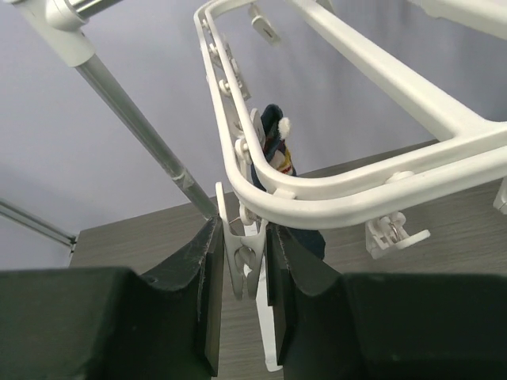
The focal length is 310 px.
> Looking down the gripper's axis, how far ahead of the tips is the metal pole at (93, 71)? (Unit: centimetres)
15 cm from the fingertips.
> Would you need to slide right to line up with the metal pole at (93, 71)?
nope
> How far is the white plastic clip at (243, 249) from me, looking through this camera? (Unit: centimetres)
It's about 14 cm away.
